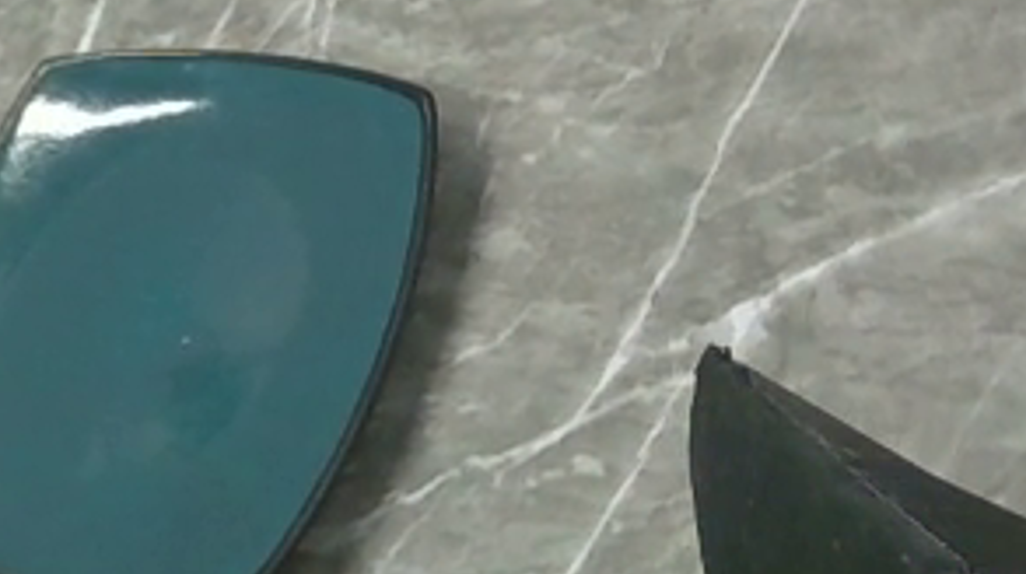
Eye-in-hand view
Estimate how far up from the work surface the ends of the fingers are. 21.9 centimeters.
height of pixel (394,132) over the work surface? 2.3 centimeters.
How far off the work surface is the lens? 34.1 centimeters.
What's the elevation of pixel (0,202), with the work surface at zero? 1.9 centimeters.
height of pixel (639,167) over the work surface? 0.0 centimeters.
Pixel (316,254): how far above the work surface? 1.6 centimeters.
